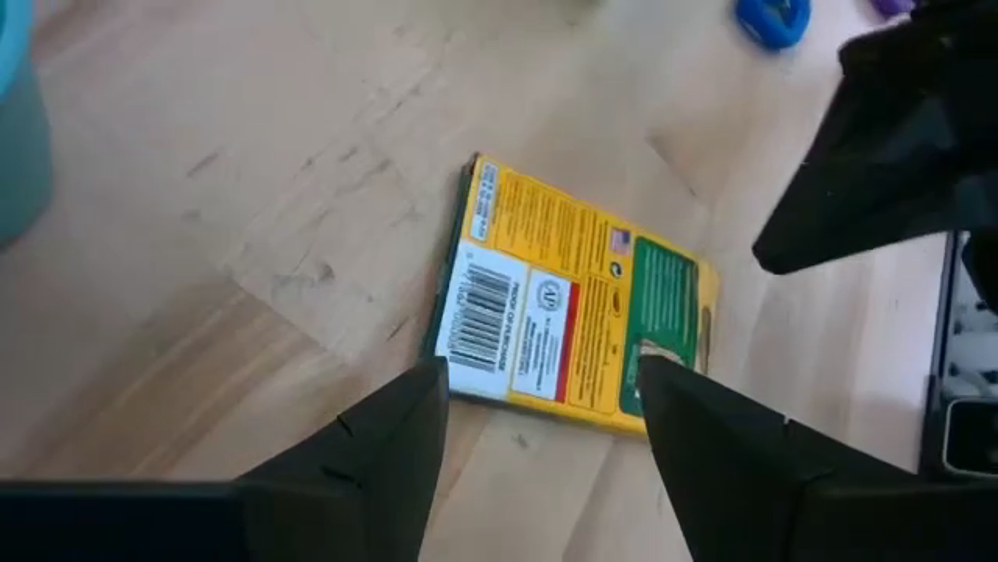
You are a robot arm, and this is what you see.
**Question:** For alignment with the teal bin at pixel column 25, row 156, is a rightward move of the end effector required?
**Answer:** No.

